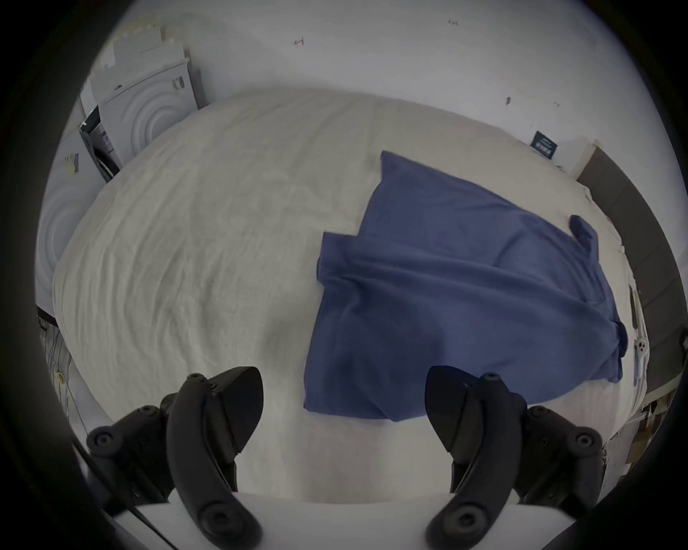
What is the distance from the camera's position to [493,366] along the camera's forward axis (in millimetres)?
149

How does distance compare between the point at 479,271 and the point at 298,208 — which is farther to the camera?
the point at 298,208

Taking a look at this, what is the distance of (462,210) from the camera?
243 millimetres

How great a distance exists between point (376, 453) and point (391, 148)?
1.375 ft

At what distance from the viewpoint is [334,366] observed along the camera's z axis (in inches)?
5.86

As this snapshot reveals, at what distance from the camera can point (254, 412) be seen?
0.265 ft

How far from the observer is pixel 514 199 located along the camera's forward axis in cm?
27.9

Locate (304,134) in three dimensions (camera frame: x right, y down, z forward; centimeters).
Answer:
(-7.9, -27.4, 32.8)

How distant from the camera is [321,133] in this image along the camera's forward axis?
0.33 meters

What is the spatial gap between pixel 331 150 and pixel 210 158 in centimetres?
24.0

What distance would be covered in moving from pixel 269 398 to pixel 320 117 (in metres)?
0.54

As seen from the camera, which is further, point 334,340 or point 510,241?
point 510,241

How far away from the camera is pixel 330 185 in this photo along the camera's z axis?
0.25 m

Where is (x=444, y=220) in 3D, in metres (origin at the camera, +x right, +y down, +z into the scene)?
(0.126, -0.070, 0.231)

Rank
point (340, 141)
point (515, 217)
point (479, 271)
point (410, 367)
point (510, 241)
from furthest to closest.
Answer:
point (340, 141) → point (515, 217) → point (510, 241) → point (479, 271) → point (410, 367)

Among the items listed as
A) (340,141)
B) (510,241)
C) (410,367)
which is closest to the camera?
(410,367)

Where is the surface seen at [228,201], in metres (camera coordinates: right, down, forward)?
(-0.156, -0.101, 0.234)

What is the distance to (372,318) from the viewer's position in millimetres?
169

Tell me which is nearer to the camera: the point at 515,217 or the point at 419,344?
the point at 419,344

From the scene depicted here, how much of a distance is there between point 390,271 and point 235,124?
549mm

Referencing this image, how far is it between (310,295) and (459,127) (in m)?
0.69

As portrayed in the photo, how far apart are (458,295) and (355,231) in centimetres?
12.6

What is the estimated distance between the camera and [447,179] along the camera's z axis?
27.7 cm
